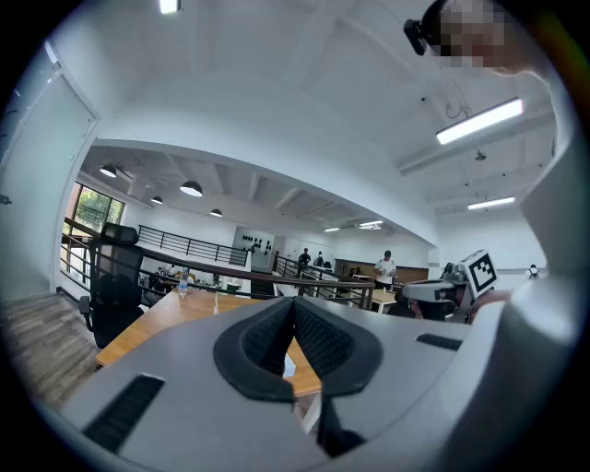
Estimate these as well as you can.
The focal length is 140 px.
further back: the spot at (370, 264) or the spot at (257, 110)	spot at (370, 264)
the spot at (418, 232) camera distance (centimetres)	274
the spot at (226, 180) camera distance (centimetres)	484
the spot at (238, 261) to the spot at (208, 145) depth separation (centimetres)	533
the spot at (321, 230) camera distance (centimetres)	770
